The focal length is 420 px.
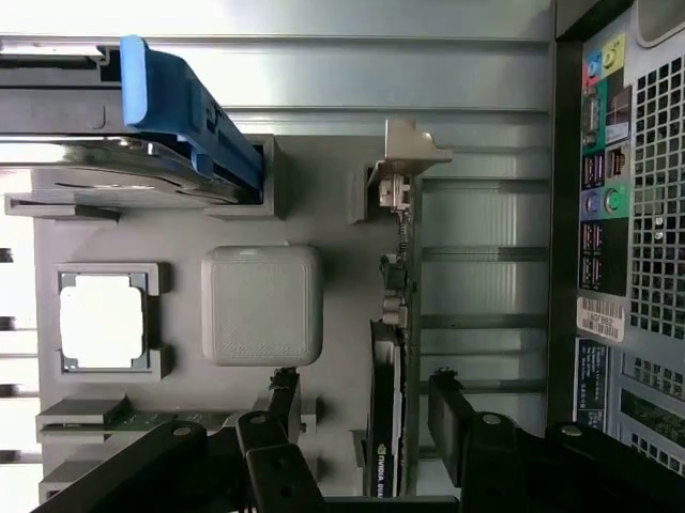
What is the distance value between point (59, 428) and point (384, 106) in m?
0.246

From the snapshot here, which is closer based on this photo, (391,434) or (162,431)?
(162,431)

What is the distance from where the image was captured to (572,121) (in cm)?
22.5

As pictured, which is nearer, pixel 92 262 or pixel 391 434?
pixel 391 434

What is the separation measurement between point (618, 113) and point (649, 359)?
0.114 m

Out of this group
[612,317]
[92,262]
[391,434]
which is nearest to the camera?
[391,434]

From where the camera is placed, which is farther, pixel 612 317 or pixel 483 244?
pixel 483 244

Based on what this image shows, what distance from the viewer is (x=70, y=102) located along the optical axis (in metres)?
0.087

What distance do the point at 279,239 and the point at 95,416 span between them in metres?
0.133

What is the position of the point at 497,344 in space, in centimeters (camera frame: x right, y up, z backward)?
(9.2, -4.9, -24.8)

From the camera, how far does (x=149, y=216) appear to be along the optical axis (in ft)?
0.774

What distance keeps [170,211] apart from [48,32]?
0.405 ft

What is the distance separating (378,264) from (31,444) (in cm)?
23.3

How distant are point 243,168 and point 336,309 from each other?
0.108 m

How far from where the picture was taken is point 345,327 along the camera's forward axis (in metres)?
0.242

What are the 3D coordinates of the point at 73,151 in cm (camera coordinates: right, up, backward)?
(-5.9, 2.4, -9.2)

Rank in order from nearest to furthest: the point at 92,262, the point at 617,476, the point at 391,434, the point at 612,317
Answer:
the point at 617,476, the point at 391,434, the point at 612,317, the point at 92,262

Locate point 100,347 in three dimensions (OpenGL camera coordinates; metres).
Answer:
(-0.129, -0.046, -0.223)

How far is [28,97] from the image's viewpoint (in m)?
0.087

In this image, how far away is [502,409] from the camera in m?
0.249

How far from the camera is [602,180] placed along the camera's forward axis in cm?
20.9

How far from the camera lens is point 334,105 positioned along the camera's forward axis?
0.239 meters

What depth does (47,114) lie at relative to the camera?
0.087m
